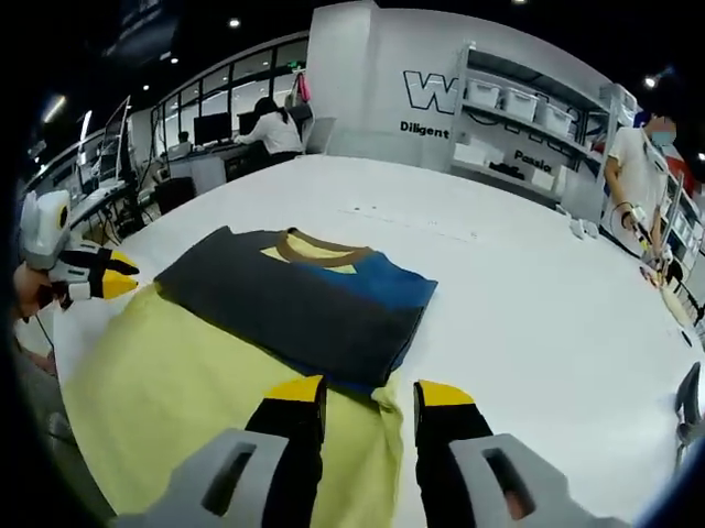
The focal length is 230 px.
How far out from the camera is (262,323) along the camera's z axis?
0.201 metres

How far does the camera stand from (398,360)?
0.171 metres

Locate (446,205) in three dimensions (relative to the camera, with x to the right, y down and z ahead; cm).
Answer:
(19.8, -17.0, 52.3)

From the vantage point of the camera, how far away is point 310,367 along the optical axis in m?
0.171

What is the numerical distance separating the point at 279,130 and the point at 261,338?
205.2 cm

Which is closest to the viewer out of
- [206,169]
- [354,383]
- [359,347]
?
[354,383]

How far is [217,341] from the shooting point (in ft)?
0.589

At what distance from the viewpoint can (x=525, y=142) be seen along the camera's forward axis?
5.796ft

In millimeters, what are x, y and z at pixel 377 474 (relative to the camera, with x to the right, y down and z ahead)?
(8, 126, 106)

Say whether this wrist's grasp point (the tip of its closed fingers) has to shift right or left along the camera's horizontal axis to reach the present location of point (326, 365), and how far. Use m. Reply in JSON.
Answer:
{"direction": "left", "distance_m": 0.041}

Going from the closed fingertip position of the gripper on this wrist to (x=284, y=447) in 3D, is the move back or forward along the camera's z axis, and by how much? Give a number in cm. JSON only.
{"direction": "back", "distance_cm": 7.6}

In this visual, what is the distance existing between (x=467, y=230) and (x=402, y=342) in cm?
32.3

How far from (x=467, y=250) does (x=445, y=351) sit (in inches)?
8.29

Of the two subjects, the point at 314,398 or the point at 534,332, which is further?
the point at 534,332

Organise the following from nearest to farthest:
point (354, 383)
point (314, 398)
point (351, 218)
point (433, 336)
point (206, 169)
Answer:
point (314, 398) < point (354, 383) < point (433, 336) < point (351, 218) < point (206, 169)

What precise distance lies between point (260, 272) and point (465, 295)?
0.812 feet

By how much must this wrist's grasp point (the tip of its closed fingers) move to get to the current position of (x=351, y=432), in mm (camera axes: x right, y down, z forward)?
(-20, 54, 7)

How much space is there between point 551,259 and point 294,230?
1.637ft

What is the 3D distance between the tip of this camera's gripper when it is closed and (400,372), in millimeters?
59

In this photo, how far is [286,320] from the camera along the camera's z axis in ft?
0.679

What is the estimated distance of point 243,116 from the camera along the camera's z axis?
8.963 ft

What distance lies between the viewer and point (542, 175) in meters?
1.526

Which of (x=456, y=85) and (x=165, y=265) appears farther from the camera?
(x=456, y=85)

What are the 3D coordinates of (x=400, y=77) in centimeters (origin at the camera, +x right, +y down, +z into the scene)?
(38.2, -214.1, 182.4)

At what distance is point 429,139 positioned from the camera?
2154mm

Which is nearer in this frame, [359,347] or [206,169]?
[359,347]

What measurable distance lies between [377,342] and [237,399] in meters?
0.124
